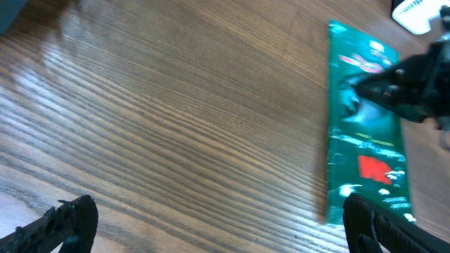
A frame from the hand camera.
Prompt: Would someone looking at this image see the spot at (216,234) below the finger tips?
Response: Yes.

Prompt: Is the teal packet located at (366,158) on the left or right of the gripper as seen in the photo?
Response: Pretty sure it's right.

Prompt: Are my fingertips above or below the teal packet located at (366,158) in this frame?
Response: In the frame, the fingertips are below the teal packet located at (366,158).

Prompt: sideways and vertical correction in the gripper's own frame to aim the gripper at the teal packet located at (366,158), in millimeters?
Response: It's 192 mm to the right and 102 mm down.

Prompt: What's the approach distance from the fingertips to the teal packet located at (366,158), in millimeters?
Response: 187 mm or so.

